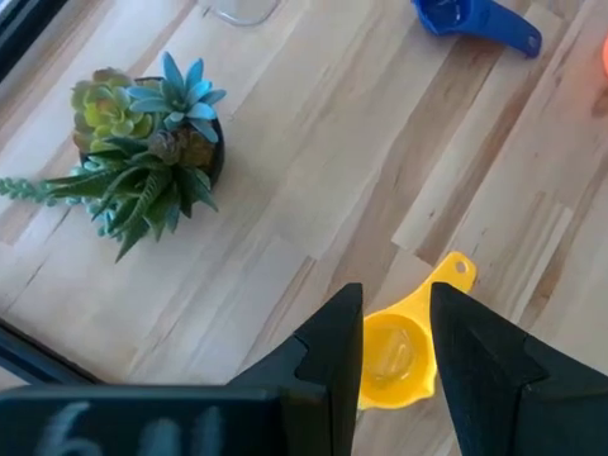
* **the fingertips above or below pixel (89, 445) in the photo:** above
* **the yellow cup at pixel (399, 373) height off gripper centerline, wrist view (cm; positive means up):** -16
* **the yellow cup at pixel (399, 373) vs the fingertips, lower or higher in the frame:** lower
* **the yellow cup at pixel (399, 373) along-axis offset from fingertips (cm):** 18
